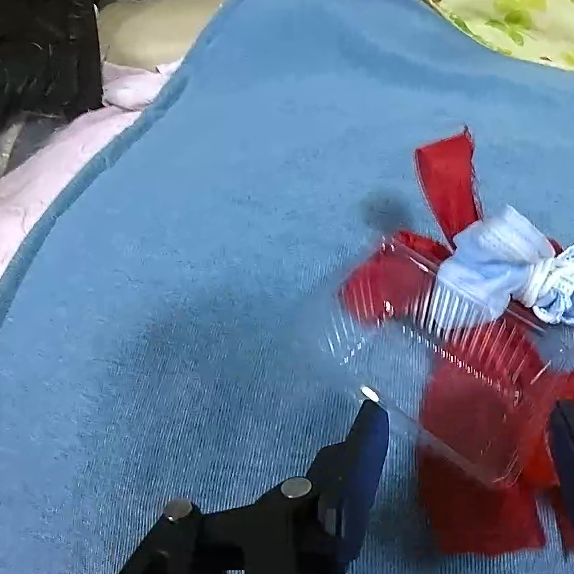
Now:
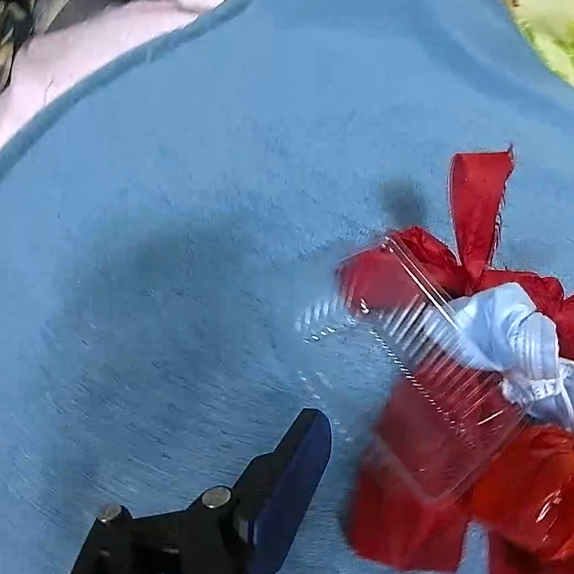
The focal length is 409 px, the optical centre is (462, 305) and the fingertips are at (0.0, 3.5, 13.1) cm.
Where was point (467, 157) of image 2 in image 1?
[427, 149]
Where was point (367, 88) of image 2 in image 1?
[319, 122]
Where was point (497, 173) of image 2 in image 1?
[460, 155]
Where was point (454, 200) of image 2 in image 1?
[429, 194]
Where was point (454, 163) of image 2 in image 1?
[417, 159]
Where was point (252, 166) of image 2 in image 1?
[232, 227]
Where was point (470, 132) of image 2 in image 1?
[430, 130]
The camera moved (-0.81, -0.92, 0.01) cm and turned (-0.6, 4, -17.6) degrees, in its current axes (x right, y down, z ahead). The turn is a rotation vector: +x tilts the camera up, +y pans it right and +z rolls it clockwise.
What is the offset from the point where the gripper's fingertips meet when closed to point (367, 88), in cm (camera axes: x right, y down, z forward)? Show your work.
Match in image 1: (319, 122)
Lens distortion: too large to triangulate
Depth by eye ≈ 26.1 cm
Right of the camera ≈ -7.0 cm
Down from the camera ≈ -15.8 cm
From the fingertips = (right, down, depth) - fingertips = (-7.0, -15.8, 26.1) - (0.0, 3.5, 13.1) = (-7.0, -19.3, 13.0) cm
Between the fingers? no
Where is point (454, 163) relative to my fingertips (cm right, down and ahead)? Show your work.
Match in image 1: (417, 159)
Lens distortion: too large to triangulate
Depth by eye ≈ 15.7 cm
Right of the camera ≈ -0.3 cm
Down from the camera ≈ -5.7 cm
From the fingertips = (right, down, depth) - fingertips = (-0.3, -5.7, 15.7) - (0.0, 3.5, 13.1) = (-0.3, -9.2, 2.6) cm
Between the fingers? no
